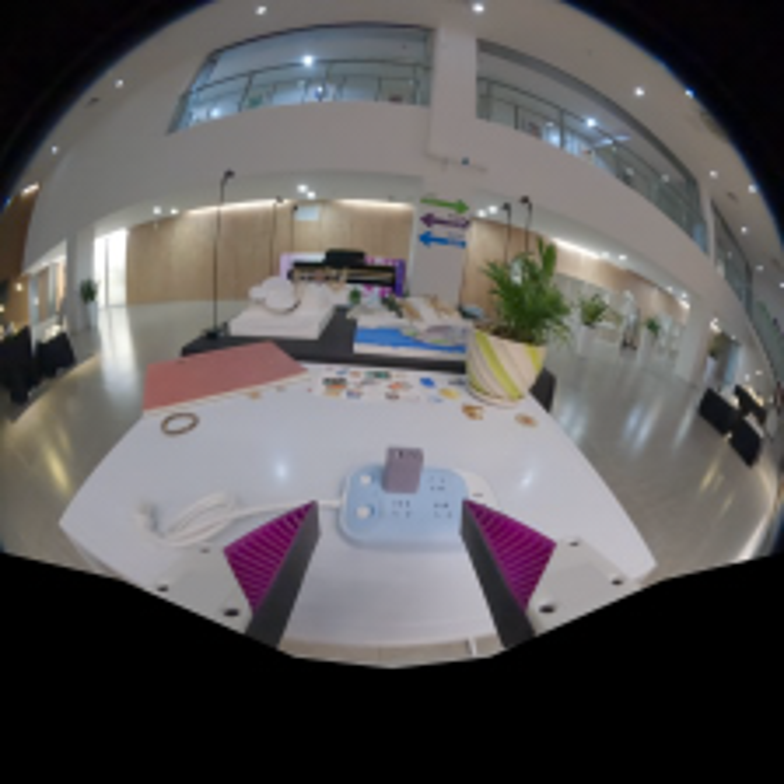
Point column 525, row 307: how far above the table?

Its height is 21.7 cm.

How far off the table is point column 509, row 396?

Its height is 3.0 cm.

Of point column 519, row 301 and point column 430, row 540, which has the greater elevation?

Point column 519, row 301 is higher.

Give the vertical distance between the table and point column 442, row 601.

It's 0.0 cm up.

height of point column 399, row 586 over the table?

Its height is 0.0 cm.

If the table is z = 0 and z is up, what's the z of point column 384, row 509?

It's 3.4 cm up.

